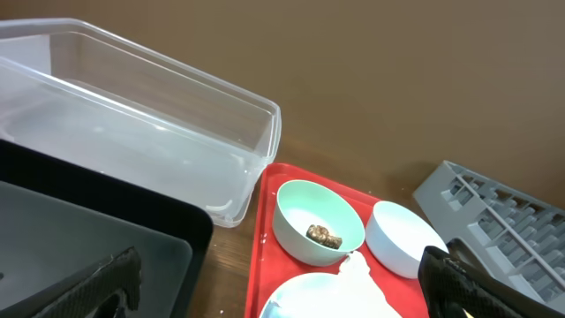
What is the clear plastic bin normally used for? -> It is normally used for storing things.
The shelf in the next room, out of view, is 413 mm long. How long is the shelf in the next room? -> 413 mm
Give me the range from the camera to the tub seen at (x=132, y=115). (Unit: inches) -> 10.4
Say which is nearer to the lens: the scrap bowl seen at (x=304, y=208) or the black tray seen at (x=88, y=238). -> black tray
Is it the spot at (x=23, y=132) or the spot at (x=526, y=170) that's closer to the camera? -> spot at (x=23, y=132)
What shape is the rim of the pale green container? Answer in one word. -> Round
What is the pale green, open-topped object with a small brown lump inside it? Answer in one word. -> Bowl
